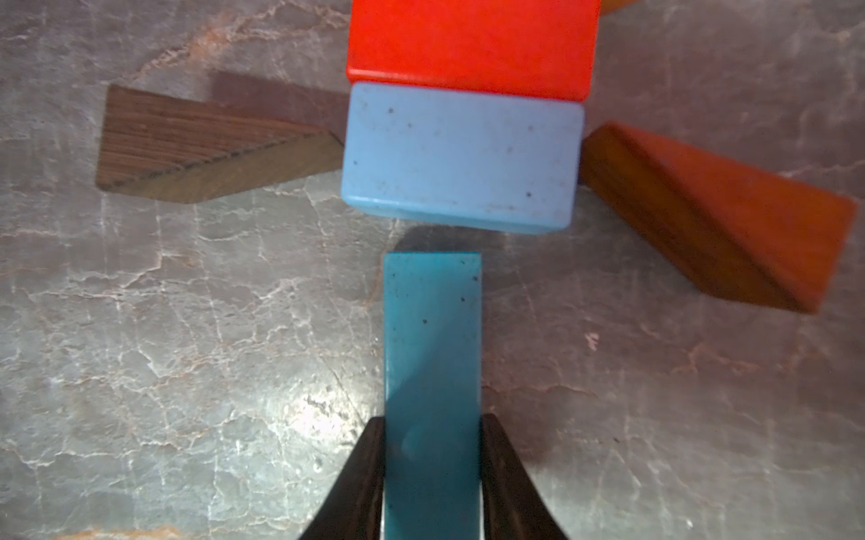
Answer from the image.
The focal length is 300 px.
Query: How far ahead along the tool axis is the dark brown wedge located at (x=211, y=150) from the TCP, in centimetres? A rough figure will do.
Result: 2 centimetres
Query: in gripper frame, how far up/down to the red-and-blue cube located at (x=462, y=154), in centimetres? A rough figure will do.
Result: Up by 8 centimetres
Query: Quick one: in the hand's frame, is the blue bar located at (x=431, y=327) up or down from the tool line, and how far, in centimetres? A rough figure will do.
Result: Up by 3 centimetres
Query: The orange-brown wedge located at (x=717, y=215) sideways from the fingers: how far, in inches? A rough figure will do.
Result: Right by 3 inches
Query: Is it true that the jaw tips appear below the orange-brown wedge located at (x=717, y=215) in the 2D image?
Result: Yes
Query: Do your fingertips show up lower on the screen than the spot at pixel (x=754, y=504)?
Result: No
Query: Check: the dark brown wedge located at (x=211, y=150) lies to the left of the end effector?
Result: Yes
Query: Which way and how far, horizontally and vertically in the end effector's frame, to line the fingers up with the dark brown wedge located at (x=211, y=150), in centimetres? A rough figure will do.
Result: Left by 6 centimetres and up by 8 centimetres
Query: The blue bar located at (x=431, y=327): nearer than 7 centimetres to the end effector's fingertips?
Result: Yes
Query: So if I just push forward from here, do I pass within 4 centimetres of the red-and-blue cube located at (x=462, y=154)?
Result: No
